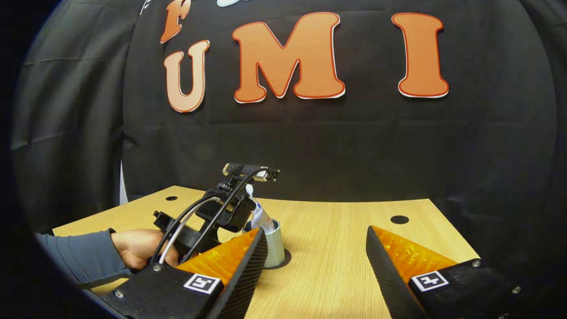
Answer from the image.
(1) Compute the depth of the point at 419,19 in camera coordinates.
Solution: The camera is 37 cm from the point at 419,19.
(2) Compute the depth of the coaster at 288,257 in camera coordinates.
Solution: The camera is 39 cm from the coaster at 288,257.
(3) Compute the depth of the point at 393,73 in camera coordinates.
Solution: The camera is 47 cm from the point at 393,73.
(4) Compute the depth of the point at 359,25 in camera coordinates.
Solution: The camera is 45 cm from the point at 359,25.
(5) Compute the depth of the point at 203,85 in camera coordinates.
Solution: The camera is 70 cm from the point at 203,85.
(6) Compute the depth of the point at 377,225 in camera coordinates.
Solution: The camera is 46 cm from the point at 377,225.
